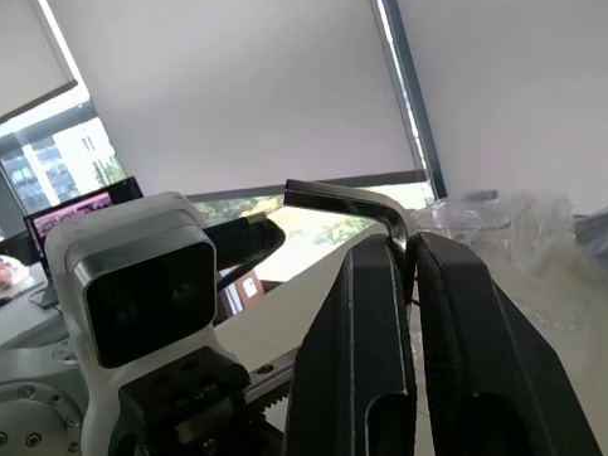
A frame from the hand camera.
Q1. Where in the image do you see the loose hex key, and how far from the camera (in centimeters)?
A1. column 346, row 197, 11 centimetres

Q2. For the spot at column 495, row 236 and the spot at column 447, row 136, whose distance to the camera is larger?
A2. The spot at column 447, row 136

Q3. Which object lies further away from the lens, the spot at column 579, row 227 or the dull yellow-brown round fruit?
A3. I can't tell, because I don't see any dull yellow-brown round fruit.

Q4. Which would the camera see as farther away: the spot at column 573, row 232 or the spot at column 343, row 85?
A4. The spot at column 343, row 85

